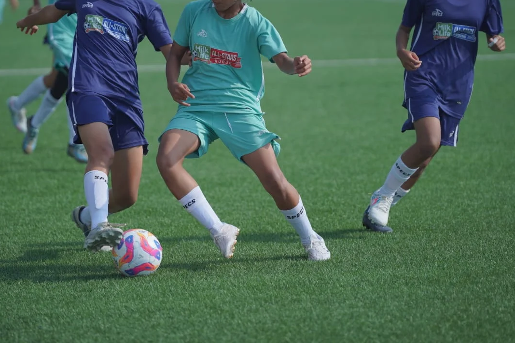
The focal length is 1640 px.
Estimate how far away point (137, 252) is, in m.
8.875
